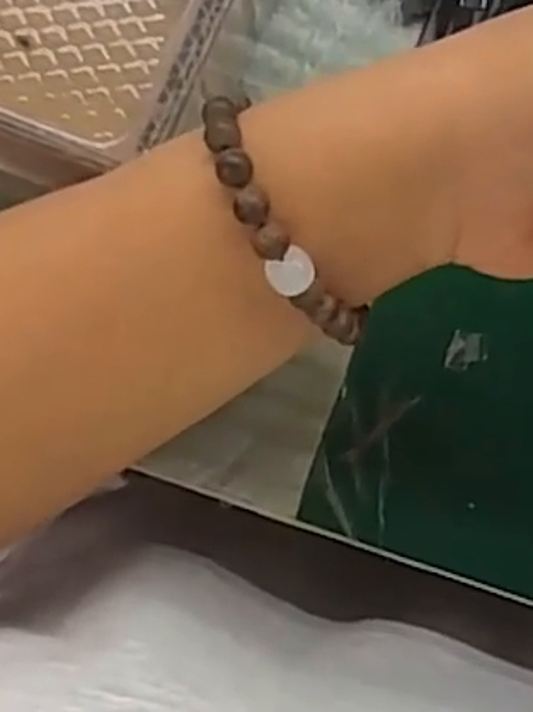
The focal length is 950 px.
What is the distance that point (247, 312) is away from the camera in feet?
0.766

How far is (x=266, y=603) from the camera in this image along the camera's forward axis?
0.309m

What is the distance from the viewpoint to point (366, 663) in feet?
0.928

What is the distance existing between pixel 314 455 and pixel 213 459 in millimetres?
30

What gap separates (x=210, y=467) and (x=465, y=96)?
0.470ft

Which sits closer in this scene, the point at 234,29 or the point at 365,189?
the point at 365,189

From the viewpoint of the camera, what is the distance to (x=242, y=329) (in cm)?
23.5

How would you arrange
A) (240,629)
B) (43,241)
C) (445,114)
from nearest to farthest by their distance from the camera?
(445,114)
(43,241)
(240,629)

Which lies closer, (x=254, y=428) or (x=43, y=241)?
(x=43, y=241)

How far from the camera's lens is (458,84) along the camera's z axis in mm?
183

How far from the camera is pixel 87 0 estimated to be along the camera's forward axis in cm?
27.4

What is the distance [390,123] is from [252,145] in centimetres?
3.1

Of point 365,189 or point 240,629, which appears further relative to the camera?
point 240,629

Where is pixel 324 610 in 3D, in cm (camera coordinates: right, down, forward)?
(2.0, 8.4, 32.5)

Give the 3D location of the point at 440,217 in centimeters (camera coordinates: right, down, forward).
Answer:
(3.8, -3.0, 20.4)

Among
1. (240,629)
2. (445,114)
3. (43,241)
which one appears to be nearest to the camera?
(445,114)

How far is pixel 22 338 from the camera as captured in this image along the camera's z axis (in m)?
0.219

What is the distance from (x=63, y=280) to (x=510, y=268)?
0.103 metres

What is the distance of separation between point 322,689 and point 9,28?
202 millimetres

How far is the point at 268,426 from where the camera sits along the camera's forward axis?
0.288 m

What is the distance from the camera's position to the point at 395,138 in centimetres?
19.1

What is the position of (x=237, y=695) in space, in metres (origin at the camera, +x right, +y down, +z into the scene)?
(-0.006, 0.076, 0.223)
